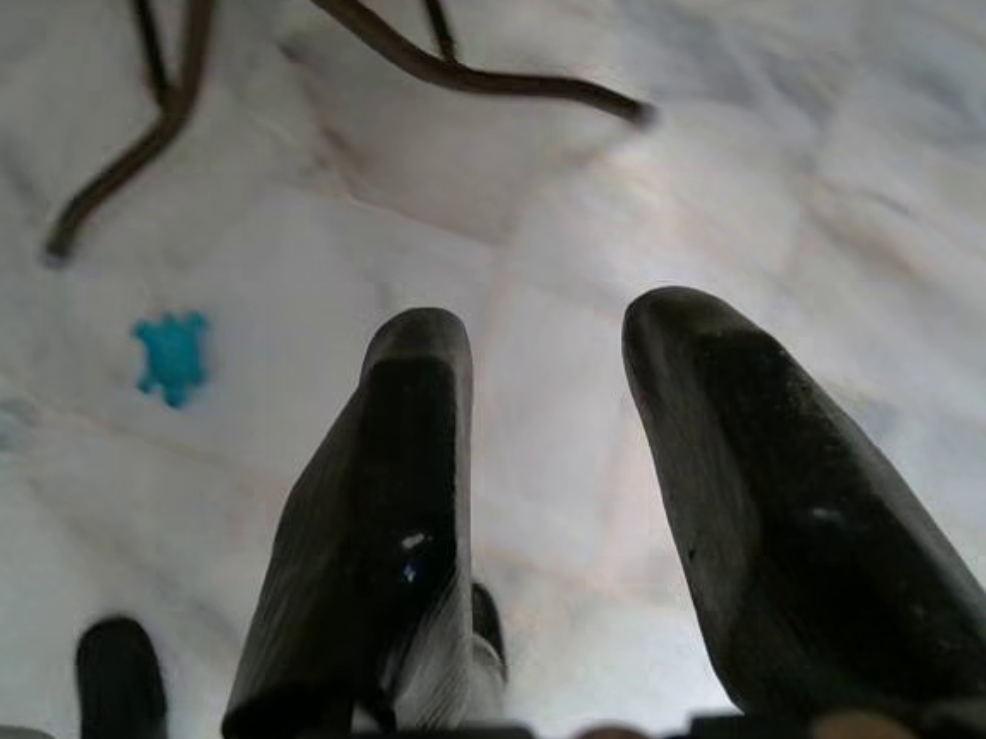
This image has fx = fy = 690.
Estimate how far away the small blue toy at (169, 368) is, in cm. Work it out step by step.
Actual span ~ 9.2 cm
Edges: (169, 313), (169, 406)
Apparent span = 406 - 313 = 93 px
Distance = focal length * actual span / apparent span = 690 * 9.2 / 93 = 68.3 cm
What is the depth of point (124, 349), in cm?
68.3
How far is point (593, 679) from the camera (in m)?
0.61
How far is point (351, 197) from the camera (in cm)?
73.9
